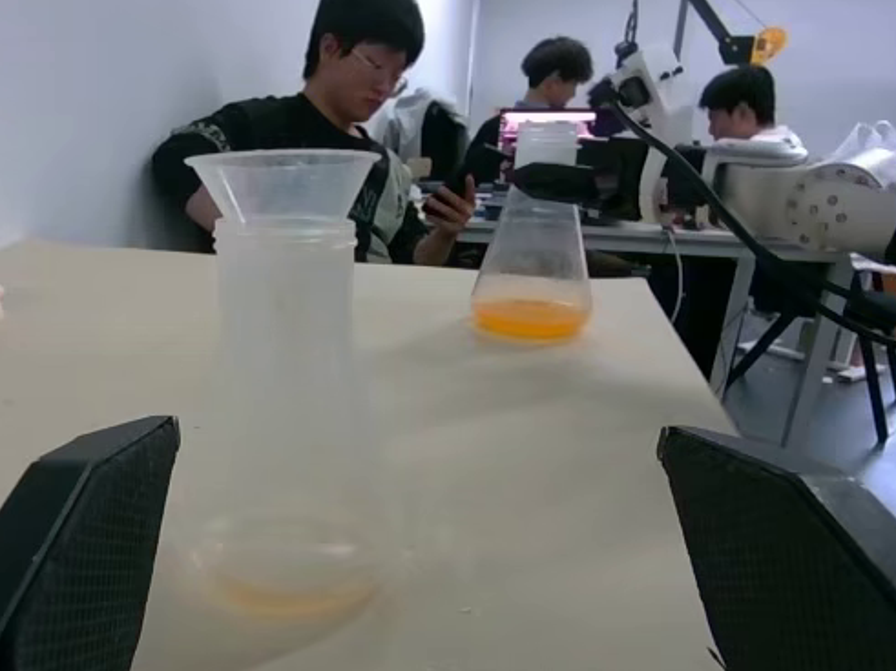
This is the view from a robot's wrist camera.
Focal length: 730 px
To separate the funnel from the orange liquid by inserting the gripper between them, on which side of the funnel does it enter in the image, right or left? -> Right
If a tool sweeps the orange liquid leftward in the camera image, does the orange liquid get closer to the funnel? -> Yes
